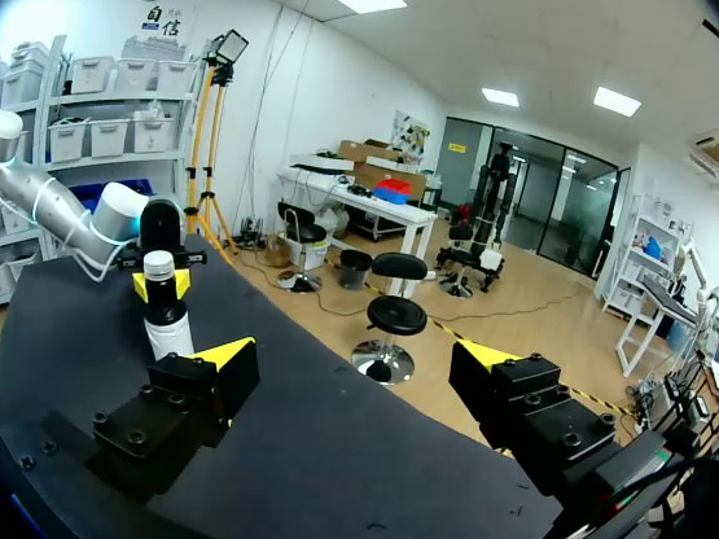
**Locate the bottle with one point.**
(167, 320)

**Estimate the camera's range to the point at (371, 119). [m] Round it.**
About 3.3 meters.

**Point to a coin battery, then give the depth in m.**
Not visible.

